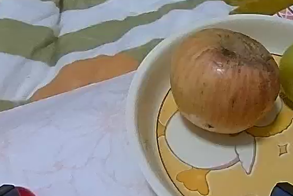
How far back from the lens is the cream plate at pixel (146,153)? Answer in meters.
approx. 0.236 m

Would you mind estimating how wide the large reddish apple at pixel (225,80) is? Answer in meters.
approx. 0.071 m

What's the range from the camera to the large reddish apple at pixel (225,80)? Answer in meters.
approx. 0.226 m

